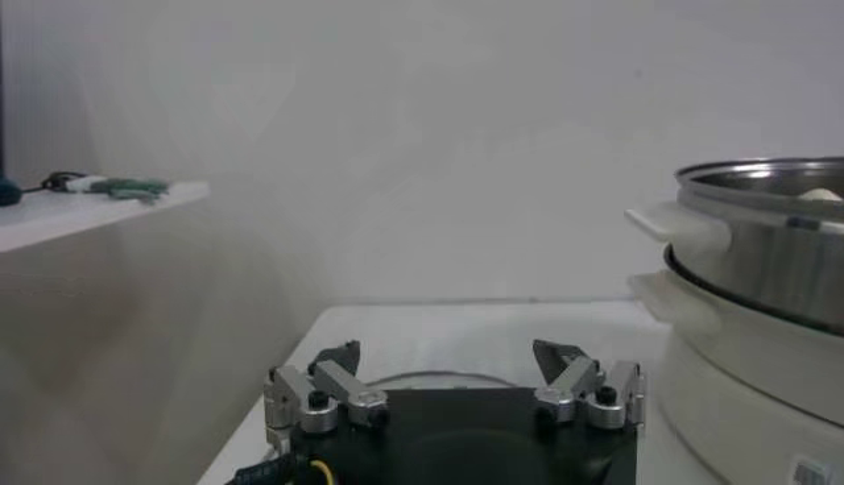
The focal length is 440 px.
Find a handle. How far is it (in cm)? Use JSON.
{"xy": [678, 226], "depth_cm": 29.9}
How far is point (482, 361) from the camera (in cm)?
51.2
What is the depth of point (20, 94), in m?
0.664
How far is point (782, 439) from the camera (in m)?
0.265
